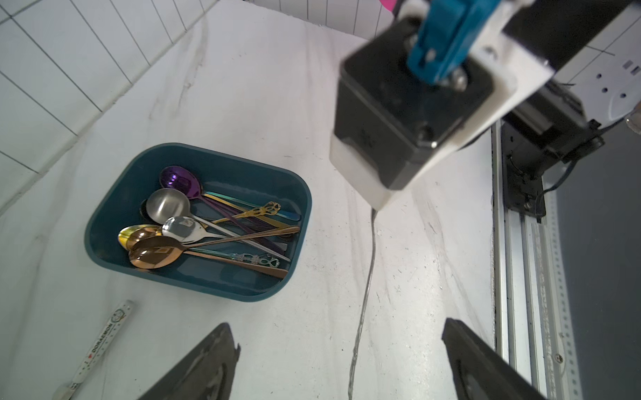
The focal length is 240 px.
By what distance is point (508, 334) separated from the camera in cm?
31.7

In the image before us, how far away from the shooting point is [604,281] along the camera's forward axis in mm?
354

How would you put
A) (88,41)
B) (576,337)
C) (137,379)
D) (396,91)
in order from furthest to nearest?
(88,41), (576,337), (137,379), (396,91)

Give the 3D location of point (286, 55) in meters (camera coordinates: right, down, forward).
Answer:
(-0.073, -0.302, 0.527)

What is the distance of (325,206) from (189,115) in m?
0.29

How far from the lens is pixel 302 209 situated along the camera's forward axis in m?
0.34

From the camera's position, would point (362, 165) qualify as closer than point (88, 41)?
Yes

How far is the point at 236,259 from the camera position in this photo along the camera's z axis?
0.33 m

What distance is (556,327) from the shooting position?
323mm

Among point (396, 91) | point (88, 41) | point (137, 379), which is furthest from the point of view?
point (88, 41)

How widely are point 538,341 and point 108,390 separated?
0.54 metres

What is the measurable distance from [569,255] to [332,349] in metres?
0.41

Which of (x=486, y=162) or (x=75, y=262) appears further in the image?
(x=486, y=162)

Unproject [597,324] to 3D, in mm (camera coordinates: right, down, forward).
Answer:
(412, 175, 327)

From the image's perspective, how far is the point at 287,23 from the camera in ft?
1.88

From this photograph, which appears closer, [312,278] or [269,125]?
[312,278]

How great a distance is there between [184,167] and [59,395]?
268 millimetres

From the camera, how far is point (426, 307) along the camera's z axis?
327 millimetres

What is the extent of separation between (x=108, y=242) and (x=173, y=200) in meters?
0.08

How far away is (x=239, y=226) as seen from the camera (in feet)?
1.15

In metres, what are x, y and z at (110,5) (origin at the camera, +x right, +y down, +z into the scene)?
(-0.347, -0.302, 0.411)

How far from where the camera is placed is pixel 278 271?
1.067 ft

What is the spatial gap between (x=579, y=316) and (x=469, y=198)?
220mm
